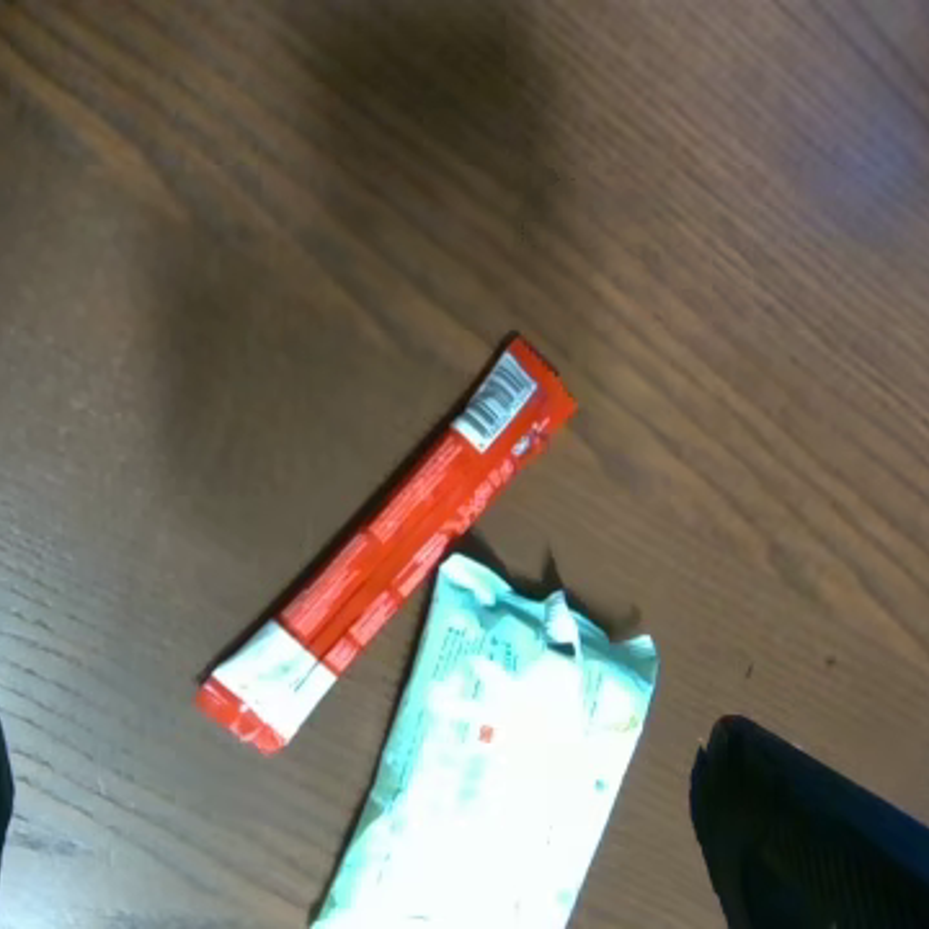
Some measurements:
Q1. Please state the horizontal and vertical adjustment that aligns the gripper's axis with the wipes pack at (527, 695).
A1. 5.6 cm to the right / 10.3 cm down.

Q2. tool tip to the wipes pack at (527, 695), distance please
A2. Around 17.4 cm.

